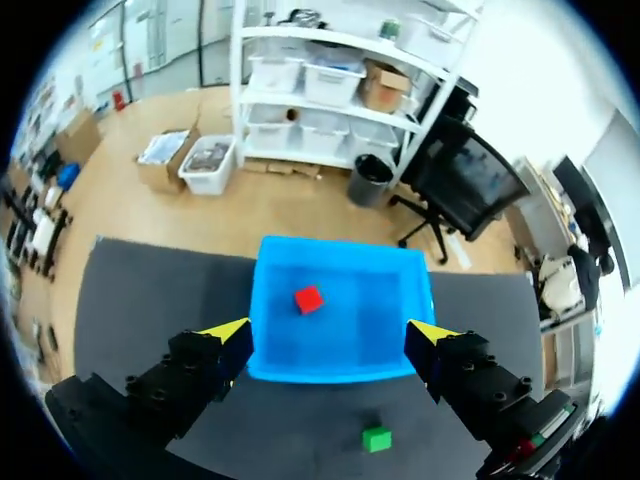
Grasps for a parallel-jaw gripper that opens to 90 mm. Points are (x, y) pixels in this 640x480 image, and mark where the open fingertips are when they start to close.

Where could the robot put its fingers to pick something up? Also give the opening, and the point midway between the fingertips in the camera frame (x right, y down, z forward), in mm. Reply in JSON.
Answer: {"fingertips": [[289, 310], [323, 295]], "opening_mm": 53, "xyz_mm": [-30, 81, 285]}

